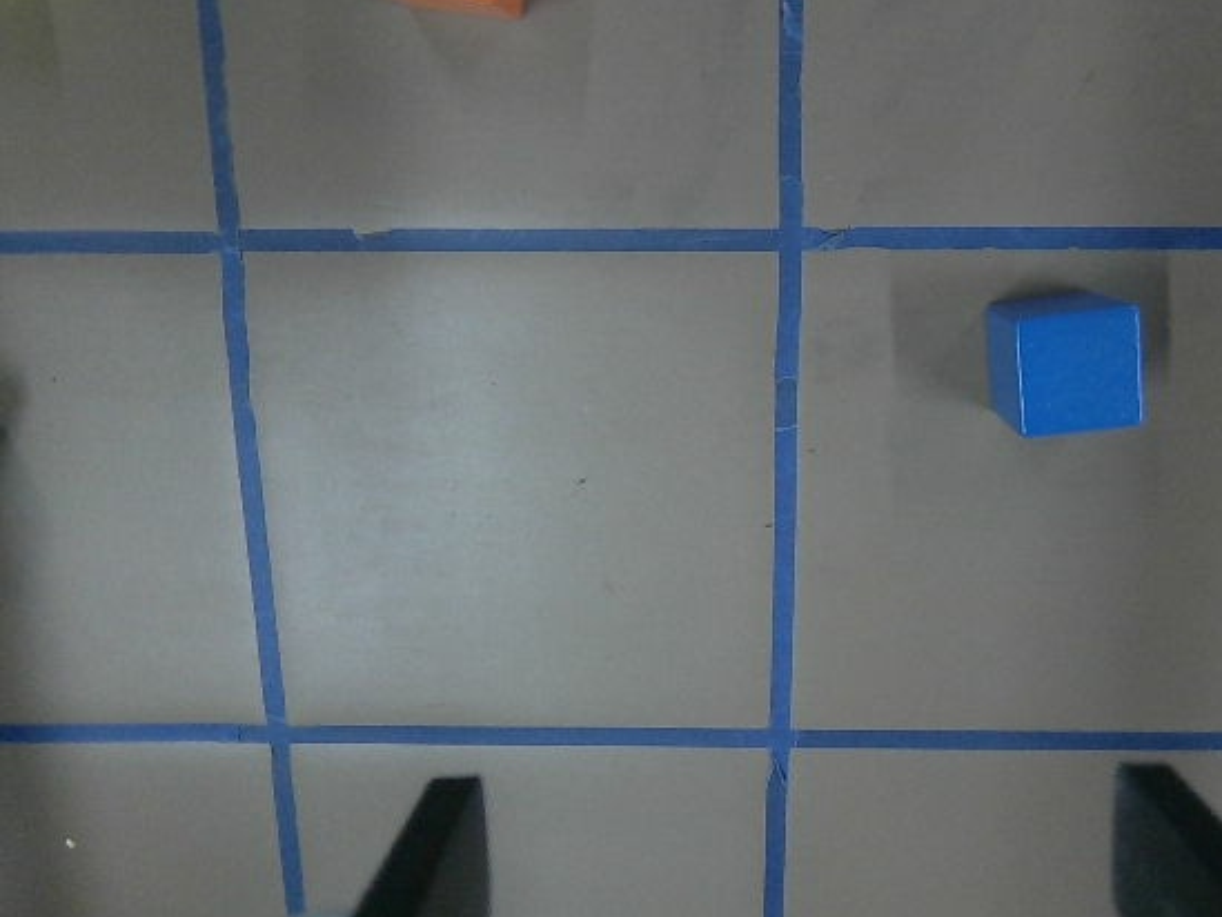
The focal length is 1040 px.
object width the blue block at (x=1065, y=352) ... 62 millimeters
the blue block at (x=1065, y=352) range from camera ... 411 millimeters
